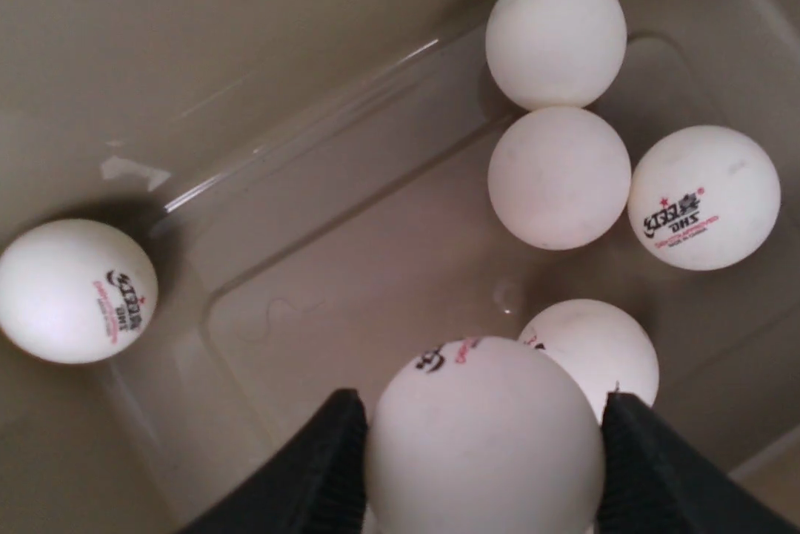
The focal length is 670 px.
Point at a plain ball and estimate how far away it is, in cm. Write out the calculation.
Position in the image: (560, 164)
Edges: (488, 178), (630, 178)
Size in the image = 630 − 488 = 142 px
Actual size ≈ 3.8 cm
Distance from the camera = focal length × actual size ÷ size in the image = 670 × 3.8 ÷ 142 = 17.9 cm
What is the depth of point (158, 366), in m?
0.192
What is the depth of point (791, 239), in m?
0.199
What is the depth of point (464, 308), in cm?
19.5
